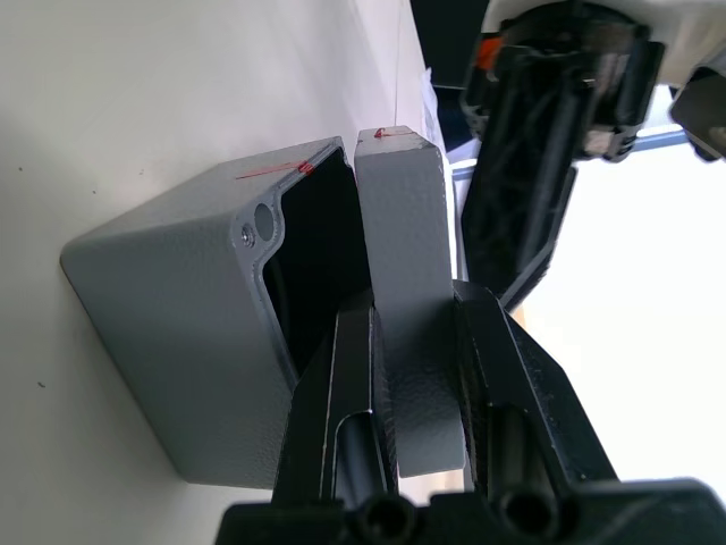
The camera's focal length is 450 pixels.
[INFO] 3D distance between the lid located at (x=406, y=308) and the box located at (x=183, y=341): 0.045 m.
[INFO] 3D distance between point (x=465, y=288) and point (x=490, y=401): 0.030 m.
[INFO] 3D distance between point (x=695, y=103) and point (x=148, y=206): 0.162 m.
[INFO] 3D distance between point (x=273, y=380) and point (x=605, y=144): 0.132 m.
[INFO] distance from camera to the box located at (x=183, y=341): 0.088 m.
[INFO] depth margin point (x=695, y=103) over the lid located at (x=406, y=308): 0.052 m.
[INFO] point (x=605, y=144)-point (x=148, y=206) closer to camera: Point (x=148, y=206).
